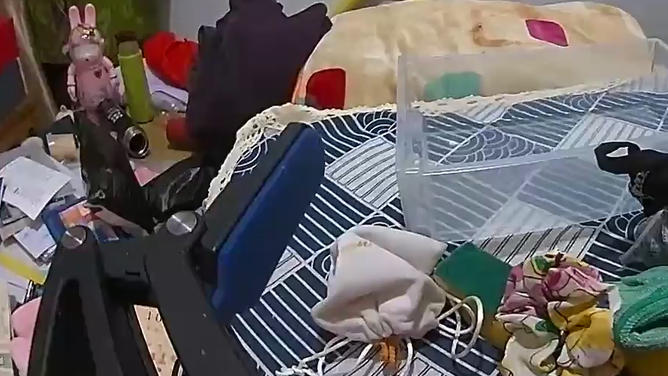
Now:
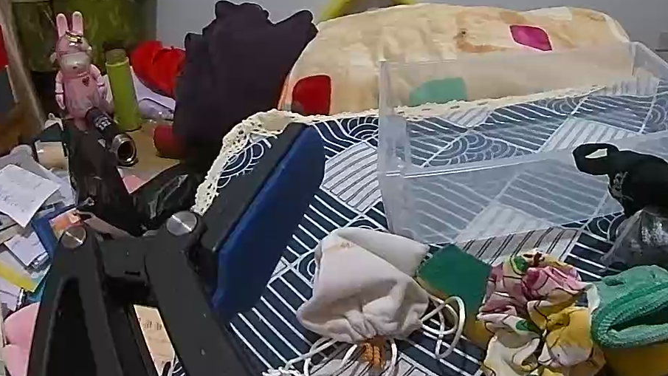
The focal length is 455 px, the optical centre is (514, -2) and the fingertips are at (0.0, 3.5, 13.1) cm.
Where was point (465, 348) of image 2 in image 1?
[482, 348]
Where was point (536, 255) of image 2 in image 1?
[558, 255]
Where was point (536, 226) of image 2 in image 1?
[555, 224]
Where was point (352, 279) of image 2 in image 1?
[369, 278]
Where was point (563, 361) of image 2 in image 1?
[583, 363]
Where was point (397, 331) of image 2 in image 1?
[413, 330]
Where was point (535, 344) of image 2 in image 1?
[554, 345]
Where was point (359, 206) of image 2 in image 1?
[374, 202]
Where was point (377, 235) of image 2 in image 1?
[394, 233]
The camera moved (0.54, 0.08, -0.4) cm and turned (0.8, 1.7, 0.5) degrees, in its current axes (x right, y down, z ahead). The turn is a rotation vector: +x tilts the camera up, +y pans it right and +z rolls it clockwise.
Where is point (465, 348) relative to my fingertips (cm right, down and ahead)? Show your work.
Same point in image 1: (482, 348)
Lens distortion: too large to triangulate
Depth ≈ 19.9 cm
Right of the camera ≈ -2.8 cm
Down from the camera ≈ 19.7 cm
Offset = (right, down, depth) - fingertips = (-2.8, 19.7, 19.9) - (0.0, 3.5, 13.1) = (-2.8, 16.2, 6.8) cm
Between the fingers? no
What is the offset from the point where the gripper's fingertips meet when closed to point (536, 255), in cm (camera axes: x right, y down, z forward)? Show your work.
Same point in image 1: (558, 255)
Lens distortion: too large to triangulate
Depth ≈ 18.9 cm
Right of the camera ≈ 1.1 cm
Down from the camera ≈ 12.1 cm
Offset = (right, down, depth) - fingertips = (1.1, 12.1, 18.9) - (0.0, 3.5, 13.1) = (1.1, 8.6, 5.8) cm
Between the fingers? no
